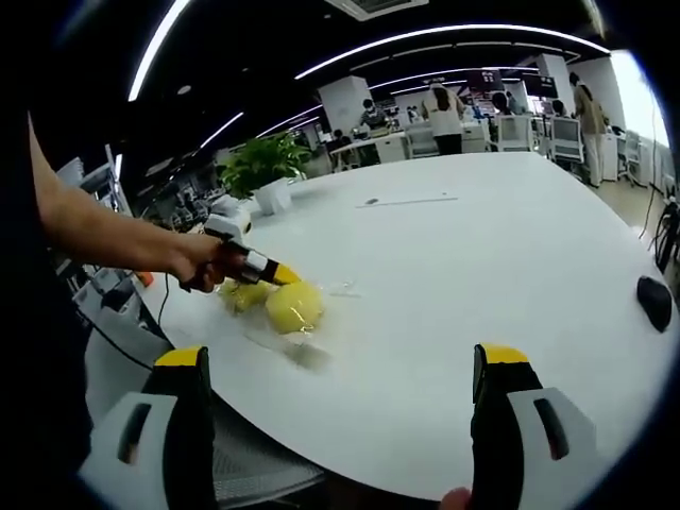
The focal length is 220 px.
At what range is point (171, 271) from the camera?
10.36 inches

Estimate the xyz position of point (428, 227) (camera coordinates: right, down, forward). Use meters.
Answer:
(0.173, -0.045, 0.422)

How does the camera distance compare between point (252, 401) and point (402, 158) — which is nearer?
point (252, 401)

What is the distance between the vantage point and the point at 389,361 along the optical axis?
0.700 feet

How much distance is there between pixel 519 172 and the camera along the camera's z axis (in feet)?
1.723

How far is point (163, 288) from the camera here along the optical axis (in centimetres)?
62.8

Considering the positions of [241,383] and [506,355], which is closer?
[506,355]

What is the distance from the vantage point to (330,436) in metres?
0.156

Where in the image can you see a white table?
(478, 276)

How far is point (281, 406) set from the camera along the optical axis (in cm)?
19.6

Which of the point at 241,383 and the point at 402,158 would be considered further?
the point at 402,158

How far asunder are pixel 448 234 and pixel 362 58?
18.002ft

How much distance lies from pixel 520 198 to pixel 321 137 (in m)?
5.930

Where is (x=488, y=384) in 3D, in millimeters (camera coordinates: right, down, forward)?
(57, 52, 61)

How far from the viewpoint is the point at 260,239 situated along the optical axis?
672 millimetres

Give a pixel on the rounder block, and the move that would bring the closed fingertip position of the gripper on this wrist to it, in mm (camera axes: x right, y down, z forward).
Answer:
(291,305), offset (-77, 17, 155)

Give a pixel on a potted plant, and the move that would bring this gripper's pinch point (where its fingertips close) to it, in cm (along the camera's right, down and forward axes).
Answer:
(261, 160), offset (-31.8, -39.9, 64.5)

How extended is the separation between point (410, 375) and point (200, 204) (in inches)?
244.10

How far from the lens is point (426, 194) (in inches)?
22.40

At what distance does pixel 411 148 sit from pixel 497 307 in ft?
10.689
